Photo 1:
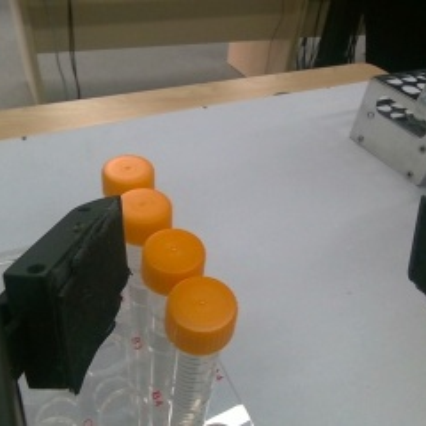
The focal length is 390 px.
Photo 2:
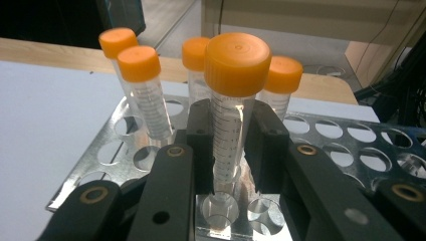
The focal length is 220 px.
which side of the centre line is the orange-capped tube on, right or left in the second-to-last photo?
Left
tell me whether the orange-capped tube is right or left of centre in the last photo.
Right
